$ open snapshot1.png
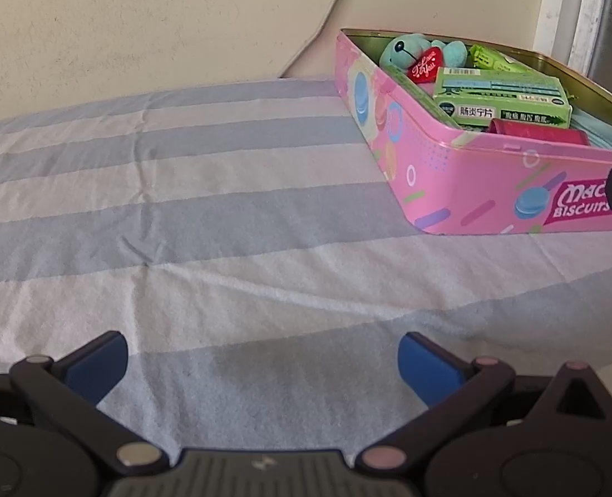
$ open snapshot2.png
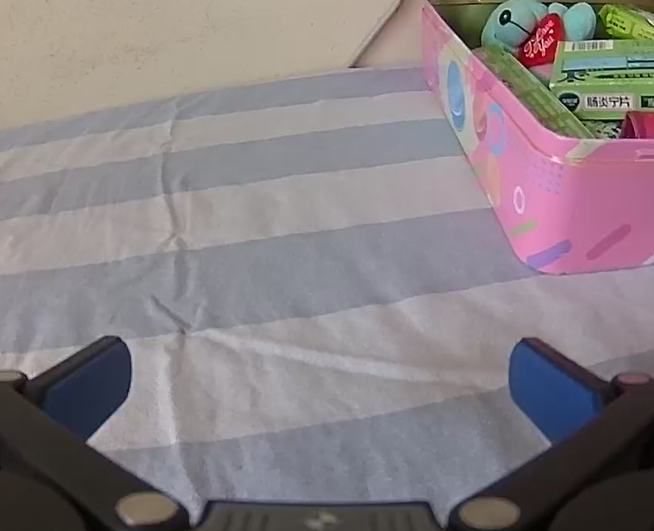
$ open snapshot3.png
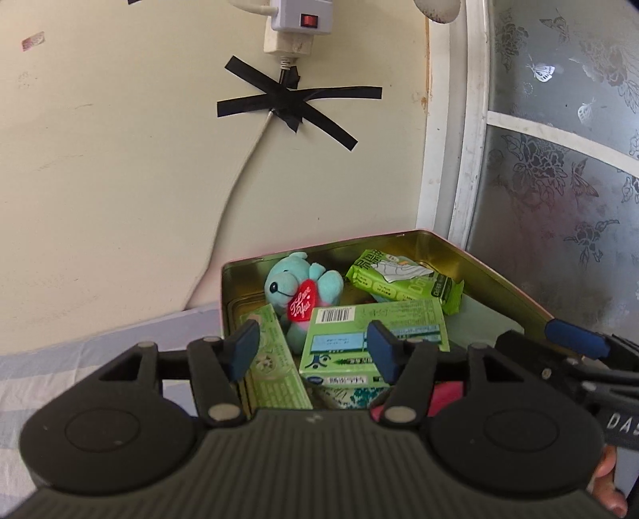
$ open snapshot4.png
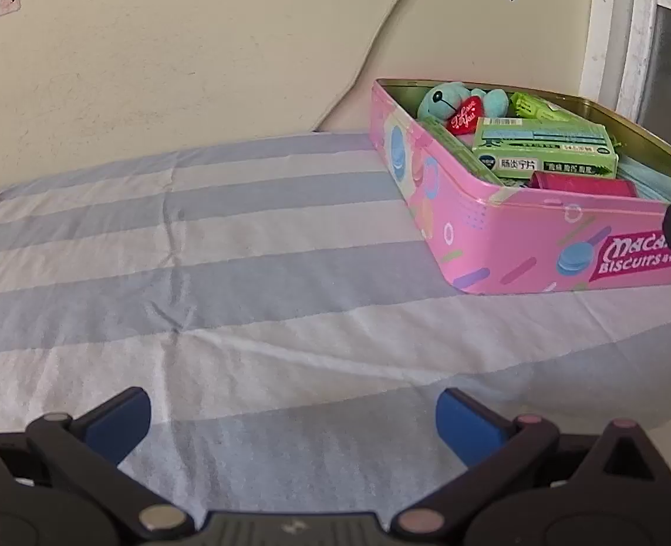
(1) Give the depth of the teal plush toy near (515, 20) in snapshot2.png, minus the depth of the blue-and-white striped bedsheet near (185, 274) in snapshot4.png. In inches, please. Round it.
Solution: 5
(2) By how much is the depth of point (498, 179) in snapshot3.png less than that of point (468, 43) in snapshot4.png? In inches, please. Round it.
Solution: 3
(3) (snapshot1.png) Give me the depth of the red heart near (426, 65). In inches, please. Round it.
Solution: 15
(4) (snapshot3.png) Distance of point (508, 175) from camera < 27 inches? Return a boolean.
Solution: True
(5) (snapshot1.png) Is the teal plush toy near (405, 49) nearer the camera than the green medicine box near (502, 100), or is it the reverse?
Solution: green medicine box
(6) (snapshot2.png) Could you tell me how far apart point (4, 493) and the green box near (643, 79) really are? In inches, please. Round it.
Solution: 14
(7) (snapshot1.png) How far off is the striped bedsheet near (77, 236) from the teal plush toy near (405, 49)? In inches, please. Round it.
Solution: 14
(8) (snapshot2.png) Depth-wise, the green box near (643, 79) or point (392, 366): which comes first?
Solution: point (392, 366)
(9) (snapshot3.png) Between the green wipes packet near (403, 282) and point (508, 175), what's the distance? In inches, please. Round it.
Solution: 11
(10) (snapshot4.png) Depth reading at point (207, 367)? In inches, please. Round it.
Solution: 8
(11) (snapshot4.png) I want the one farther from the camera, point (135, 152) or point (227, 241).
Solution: point (135, 152)
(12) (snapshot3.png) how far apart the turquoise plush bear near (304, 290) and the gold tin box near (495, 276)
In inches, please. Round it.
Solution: 9
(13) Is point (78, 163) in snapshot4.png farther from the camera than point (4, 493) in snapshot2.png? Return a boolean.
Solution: True
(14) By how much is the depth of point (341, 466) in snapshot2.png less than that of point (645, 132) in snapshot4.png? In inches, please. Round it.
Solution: 7
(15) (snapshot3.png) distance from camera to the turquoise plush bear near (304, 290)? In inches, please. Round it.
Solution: 12
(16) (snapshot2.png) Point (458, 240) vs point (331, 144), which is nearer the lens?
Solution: point (458, 240)
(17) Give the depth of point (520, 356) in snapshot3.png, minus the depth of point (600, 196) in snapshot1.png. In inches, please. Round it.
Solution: -5
